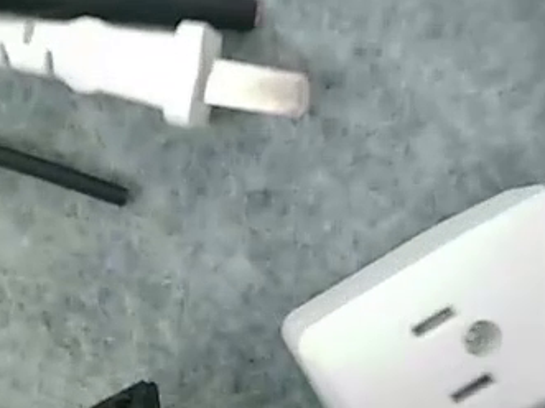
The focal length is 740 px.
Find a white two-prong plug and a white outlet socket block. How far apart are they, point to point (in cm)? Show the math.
White two-prong plug: pixel (111, 60), depth ≈ 10.6 cm
White outlet socket block: pixel (465, 329), depth ≈ 11.0 cm
Gap across the image ≈ 6.5 cm
Depth gap = 11.0 − 10.6 = 0.4 cm
Total distance = √(gap across the image² + depth gap²) = √(6.5² + 0.4²) = 6.5 cm
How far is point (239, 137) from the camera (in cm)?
12.5
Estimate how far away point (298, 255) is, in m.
0.13
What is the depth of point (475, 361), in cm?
11.1
